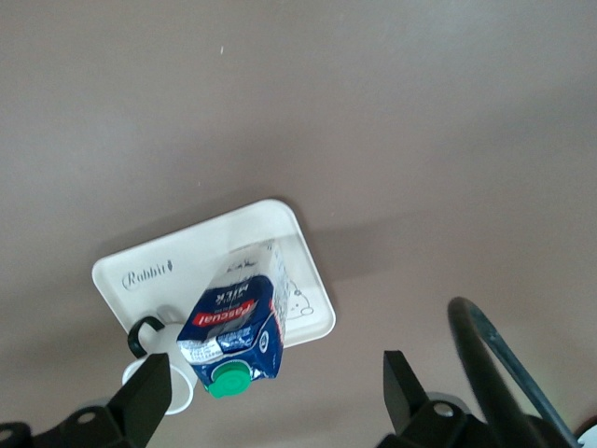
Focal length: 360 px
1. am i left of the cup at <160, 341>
nope
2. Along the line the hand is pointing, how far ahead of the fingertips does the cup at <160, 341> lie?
approx. 12.5 inches
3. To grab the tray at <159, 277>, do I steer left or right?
left
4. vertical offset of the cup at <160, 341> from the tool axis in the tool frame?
5.4 inches down
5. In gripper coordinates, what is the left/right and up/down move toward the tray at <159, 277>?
7.3 inches left; 2.1 inches down
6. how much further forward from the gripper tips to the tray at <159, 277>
approx. 13.4 inches
